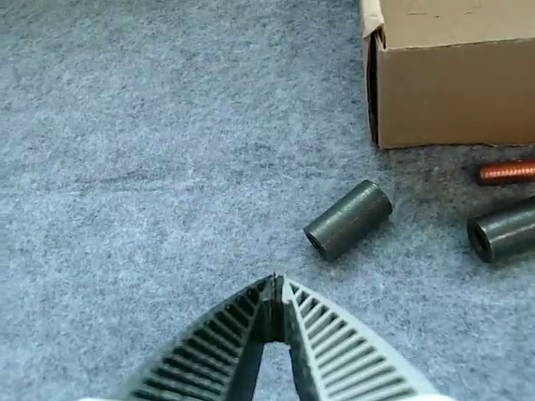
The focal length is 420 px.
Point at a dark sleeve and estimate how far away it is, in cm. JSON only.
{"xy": [349, 220], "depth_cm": 16.4}
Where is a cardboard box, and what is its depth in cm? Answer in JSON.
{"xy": [467, 84], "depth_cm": 14.6}
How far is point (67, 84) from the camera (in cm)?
24.9
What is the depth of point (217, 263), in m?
0.181
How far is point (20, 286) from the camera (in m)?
0.195
